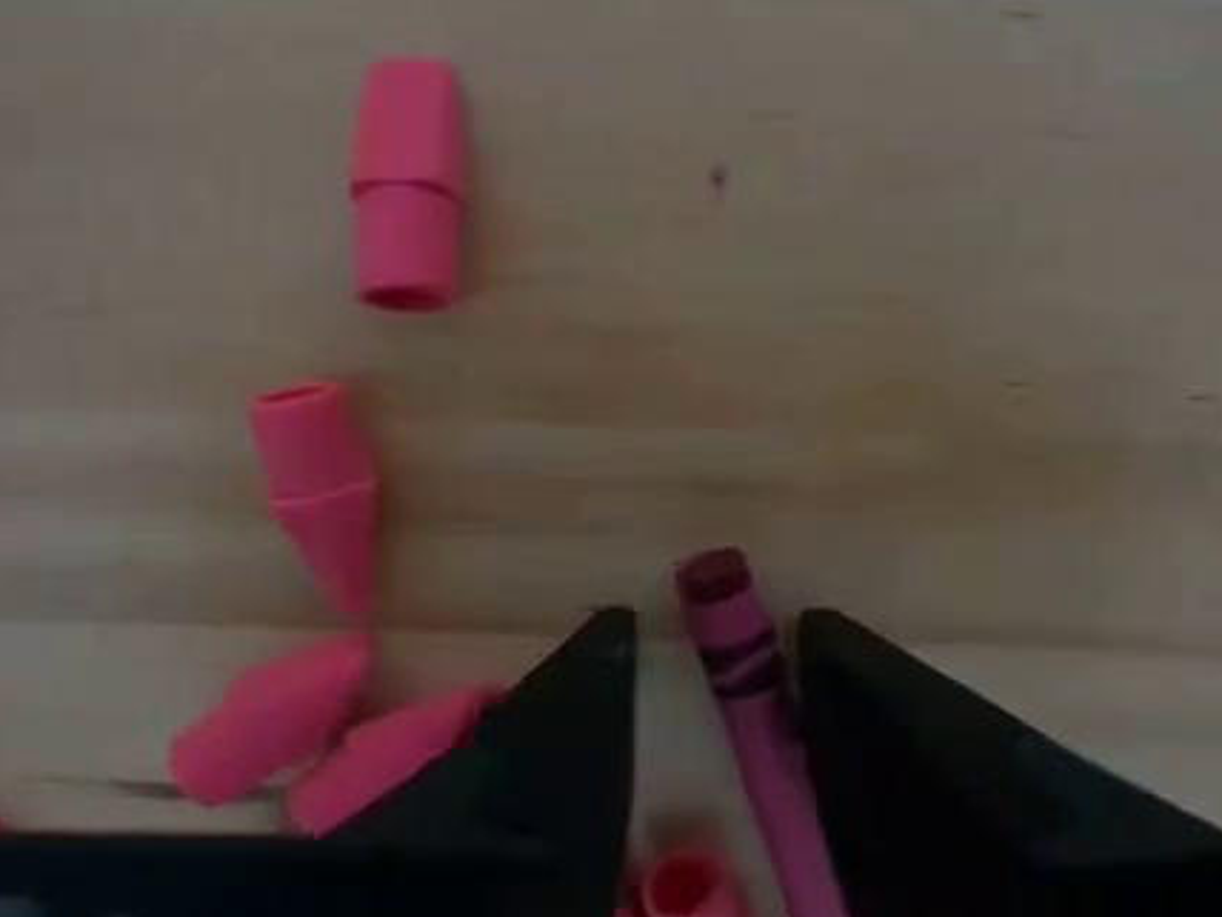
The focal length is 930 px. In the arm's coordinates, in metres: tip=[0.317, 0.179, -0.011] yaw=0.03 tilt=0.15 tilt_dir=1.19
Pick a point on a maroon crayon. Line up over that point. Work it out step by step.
Maroon crayon: pixel (755, 758)
Where the gripper would land: (725, 655)
Gap right in the picture ≈ 0.002 m
Gap up in the picture ≈ -0.006 m
Picture right, in the arm's axes = (cos(yaw), sin(yaw)) = (cos(0.03), sin(0.03)) = (1.000, 0.030)
Picture up, in the arm's axes = (-sin(yaw), cos(yaw)) = (-0.030, 1.000)
Move = gap right · picture right + gap up · picture up = 0.002 · (1.000, 0.030) + (-0.006) · (-0.030, 1.000) = (0.002, -0.006) m
Goal = tip + move = (0.317, 0.179) + (0.002, -0.006) = (0.319, 0.173) m
Length of the move = √(0.002² + (-0.006)²) = 0.006 m
Lined up before moving (within 0.02 m)? 0.006 < 0.02, so yes
